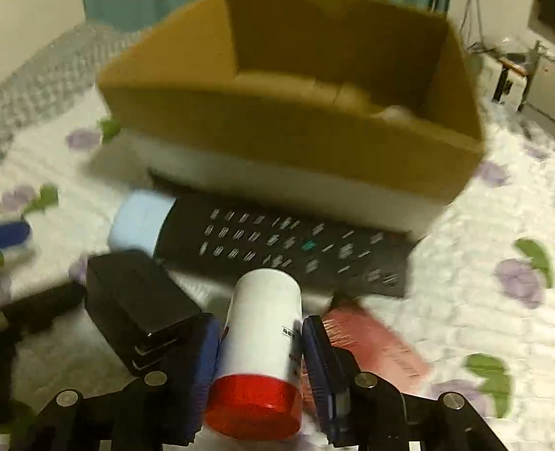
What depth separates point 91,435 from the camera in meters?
0.06

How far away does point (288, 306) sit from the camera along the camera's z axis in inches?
5.06

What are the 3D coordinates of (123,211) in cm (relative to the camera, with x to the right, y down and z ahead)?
(-10.7, -1.1, 19.1)

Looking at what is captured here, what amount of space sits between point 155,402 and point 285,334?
0.06 metres

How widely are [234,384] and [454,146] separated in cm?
12.7

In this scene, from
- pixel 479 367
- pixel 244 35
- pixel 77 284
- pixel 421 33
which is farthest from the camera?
pixel 244 35

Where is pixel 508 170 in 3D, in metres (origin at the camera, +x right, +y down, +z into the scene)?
(0.235, -0.060, 0.235)

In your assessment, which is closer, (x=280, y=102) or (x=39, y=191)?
(x=280, y=102)

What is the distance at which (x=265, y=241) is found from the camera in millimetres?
168

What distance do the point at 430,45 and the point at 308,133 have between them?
0.638ft

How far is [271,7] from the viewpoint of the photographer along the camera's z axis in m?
0.23

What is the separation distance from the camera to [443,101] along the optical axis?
188 mm

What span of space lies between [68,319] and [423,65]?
13.90 inches

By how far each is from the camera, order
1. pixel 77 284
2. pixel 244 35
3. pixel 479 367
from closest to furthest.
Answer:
pixel 77 284 < pixel 479 367 < pixel 244 35

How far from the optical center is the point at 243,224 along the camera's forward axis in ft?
0.58

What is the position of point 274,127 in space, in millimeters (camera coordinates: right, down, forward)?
(-1, -47, 139)

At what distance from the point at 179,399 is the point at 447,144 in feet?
0.45

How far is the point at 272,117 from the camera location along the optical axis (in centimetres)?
13.5

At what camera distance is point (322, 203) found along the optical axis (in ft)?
0.56

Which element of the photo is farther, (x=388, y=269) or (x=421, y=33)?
(x=421, y=33)

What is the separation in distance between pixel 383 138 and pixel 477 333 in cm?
13.8

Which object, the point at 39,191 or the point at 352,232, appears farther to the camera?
the point at 39,191

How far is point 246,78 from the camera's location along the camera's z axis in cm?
30.8
